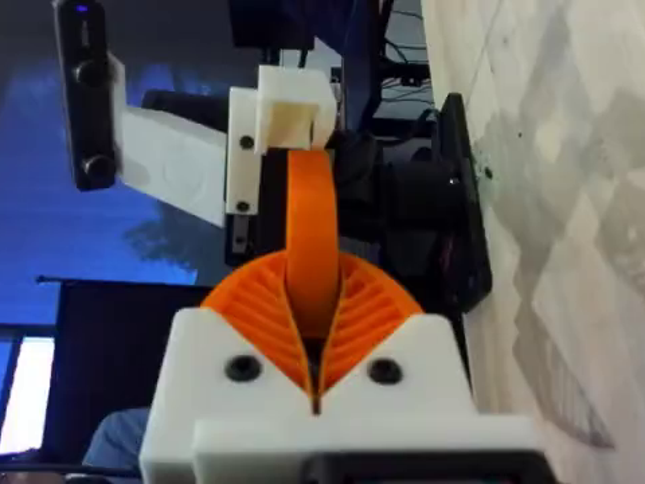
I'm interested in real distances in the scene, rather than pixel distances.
How distant is the spot at pixel (442, 36) from the spot at pixel (135, 61)? Tell me briefly. Answer: My estimate is 253.1 cm.
I'd like the distance from the camera to the spot at pixel (24, 184). Tell me briefly. Answer: Estimated at 252.6 cm.
Ranking the spot at pixel (135, 61) and the spot at pixel (309, 383) by distance from the camera, which comes out farther? Tell me briefly. Answer: The spot at pixel (135, 61) is further.
Which one's further back, the spot at pixel (405, 426) or the spot at pixel (442, 36)? Tell me briefly. Answer: the spot at pixel (442, 36)
What's the z-distance of the spot at pixel (137, 316) from the camera? Tell me briefly. Answer: Maybe 164.3 cm.
i need the depth for the spot at pixel (382, 398)
Tell me briefly. Answer: It's about 12.5 cm away.
Estimate how far the spot at pixel (137, 316) lies from the spot at pixel (405, 426) in the physical scene. Tell me briefly. Answer: Roughly 167.7 cm in a straight line.
